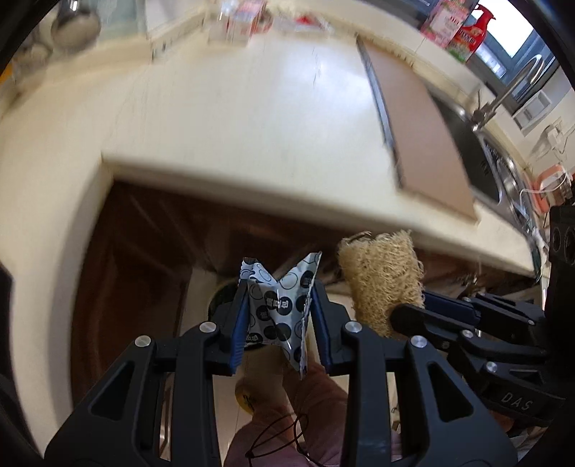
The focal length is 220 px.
nearer of the spot at pixel x=327, y=309 and the spot at pixel x=400, y=295: the spot at pixel x=327, y=309
point-to-point distance the spot at pixel x=332, y=234–the spot at pixel x=277, y=185: 10.4 centimetres
camera-nearest of the spot at pixel x=339, y=183 and the spot at pixel x=332, y=234: the spot at pixel x=339, y=183
the spot at pixel x=155, y=197-the spot at pixel x=443, y=339 closer to camera: the spot at pixel x=443, y=339
3D distance between the spot at pixel x=339, y=183 and the spot at pixel x=327, y=309: 15.8 centimetres
range to the spot at pixel x=277, y=185: 20.6 centimetres
the spot at pixel x=155, y=197–the spot at pixel x=400, y=295 distance: 28.6 centimetres
